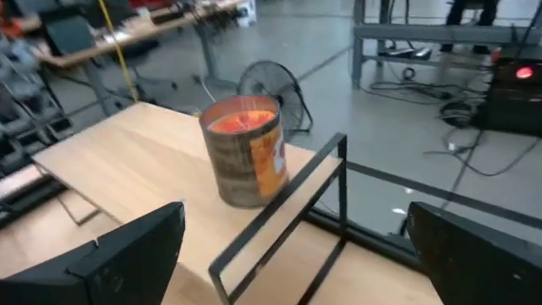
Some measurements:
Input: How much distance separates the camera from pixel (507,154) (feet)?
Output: 6.0 ft
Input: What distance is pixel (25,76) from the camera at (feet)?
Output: 5.8 ft
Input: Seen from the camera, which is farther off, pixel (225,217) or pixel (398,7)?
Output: Pixel (398,7)
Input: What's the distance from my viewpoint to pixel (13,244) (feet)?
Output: 1.7 ft
